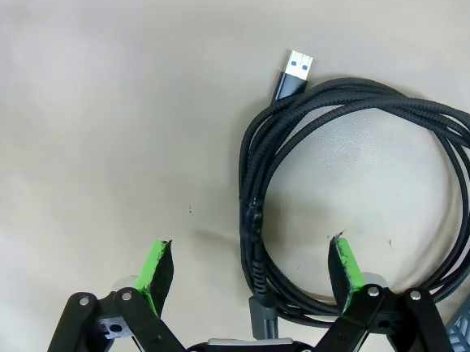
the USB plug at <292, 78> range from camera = 14.3 cm
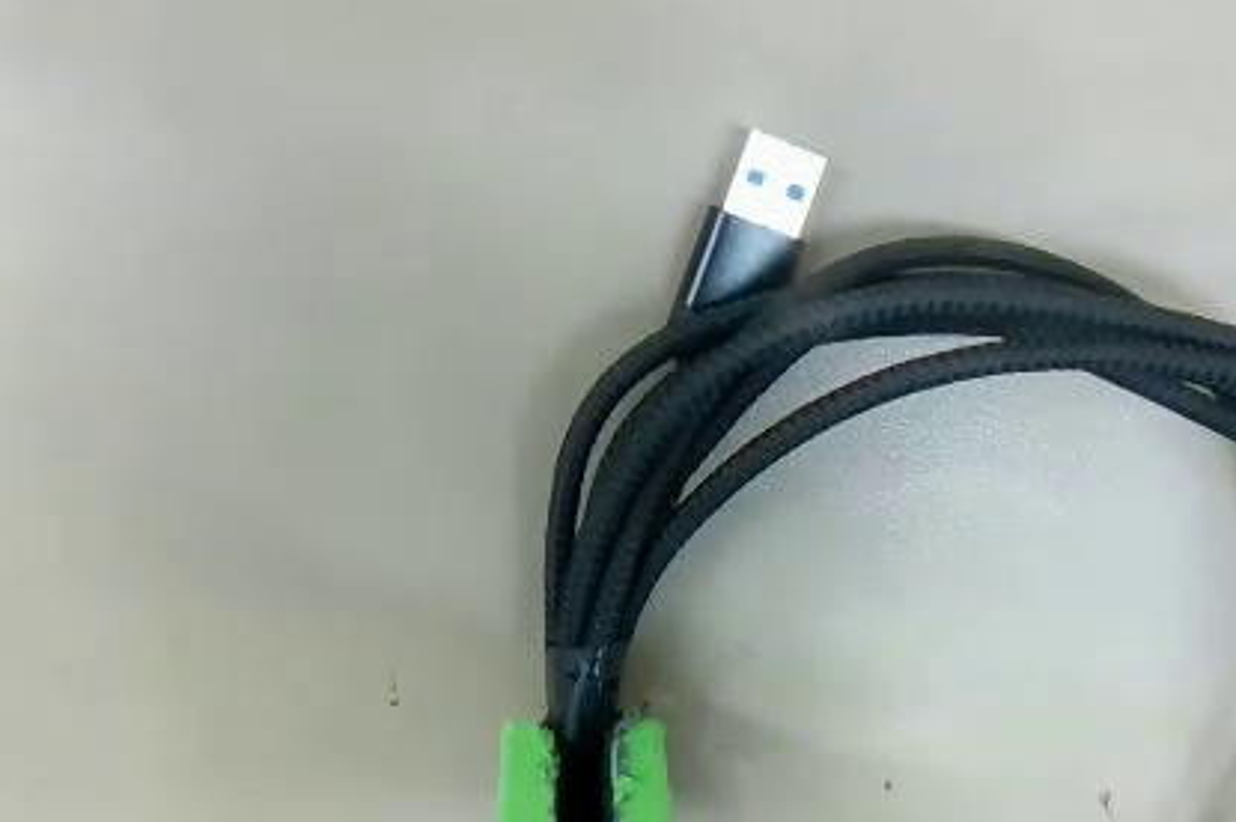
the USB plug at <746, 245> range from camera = 14.9 cm
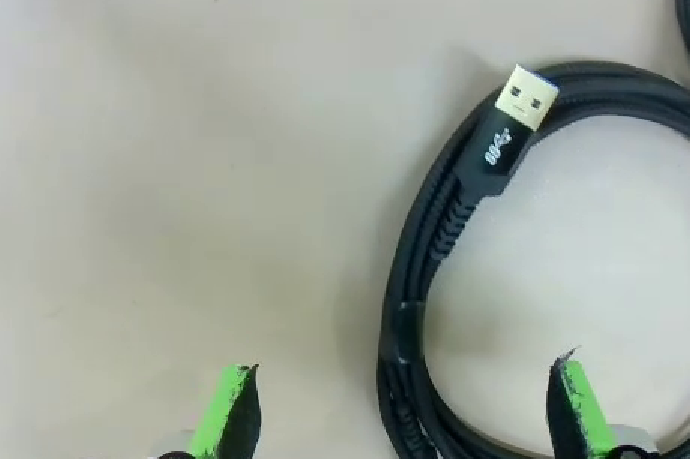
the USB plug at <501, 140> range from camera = 13.7 cm
